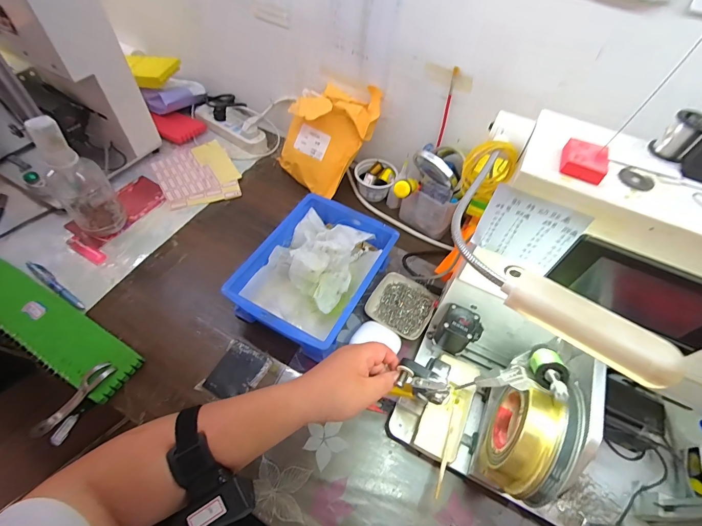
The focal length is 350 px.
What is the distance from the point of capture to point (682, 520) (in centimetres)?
36.7

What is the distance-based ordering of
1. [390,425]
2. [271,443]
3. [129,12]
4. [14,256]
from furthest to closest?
[129,12] > [14,256] > [390,425] > [271,443]

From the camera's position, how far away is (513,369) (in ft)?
1.14

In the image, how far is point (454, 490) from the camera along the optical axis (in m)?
0.45

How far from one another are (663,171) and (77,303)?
748 millimetres

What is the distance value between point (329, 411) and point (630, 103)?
1.756ft

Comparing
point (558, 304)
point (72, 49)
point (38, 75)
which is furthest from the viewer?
point (38, 75)

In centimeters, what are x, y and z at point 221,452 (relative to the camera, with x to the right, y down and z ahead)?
(-12.4, 18.1, 33.7)

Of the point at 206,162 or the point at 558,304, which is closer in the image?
the point at 558,304

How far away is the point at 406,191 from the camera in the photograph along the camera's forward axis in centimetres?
52.1

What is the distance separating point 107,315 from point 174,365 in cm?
14.5

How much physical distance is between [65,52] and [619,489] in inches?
38.50

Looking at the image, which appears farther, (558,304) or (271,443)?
(271,443)

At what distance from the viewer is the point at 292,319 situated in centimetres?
54.2

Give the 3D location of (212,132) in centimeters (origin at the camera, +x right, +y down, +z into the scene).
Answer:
(-32.5, -30.4, 82.2)

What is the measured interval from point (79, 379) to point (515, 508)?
0.59 meters

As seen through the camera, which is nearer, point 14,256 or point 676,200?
point 676,200

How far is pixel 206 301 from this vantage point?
0.58 m

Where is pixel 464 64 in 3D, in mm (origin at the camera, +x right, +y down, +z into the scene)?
(171, -300, 531)

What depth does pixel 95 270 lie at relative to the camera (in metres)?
0.59

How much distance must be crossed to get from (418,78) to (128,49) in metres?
0.77

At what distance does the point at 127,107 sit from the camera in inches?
26.70

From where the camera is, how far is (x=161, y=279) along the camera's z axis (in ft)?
1.93
